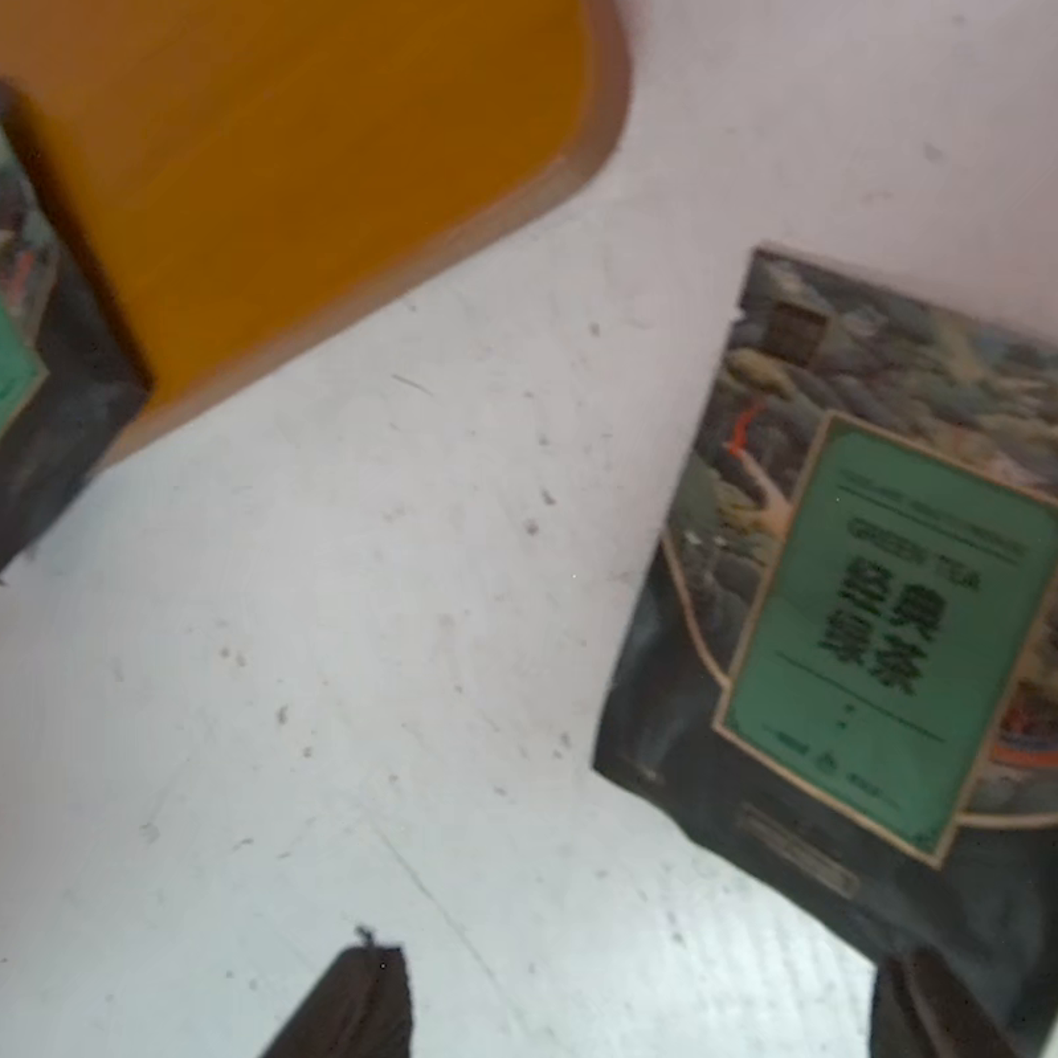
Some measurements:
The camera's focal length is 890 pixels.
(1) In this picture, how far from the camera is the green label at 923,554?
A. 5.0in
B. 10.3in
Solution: A
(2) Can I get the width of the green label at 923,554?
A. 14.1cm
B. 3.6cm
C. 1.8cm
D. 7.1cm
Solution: B
